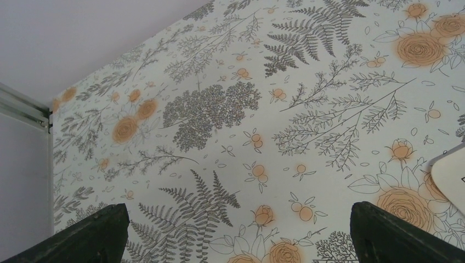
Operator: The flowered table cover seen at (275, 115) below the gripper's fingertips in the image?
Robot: No.
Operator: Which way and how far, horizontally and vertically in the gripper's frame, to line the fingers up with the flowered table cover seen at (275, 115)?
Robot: Right 4.3 cm, down 2.5 cm.
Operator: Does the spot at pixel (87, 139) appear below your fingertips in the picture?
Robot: No.
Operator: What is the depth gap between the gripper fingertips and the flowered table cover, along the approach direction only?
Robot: 17.7 cm.
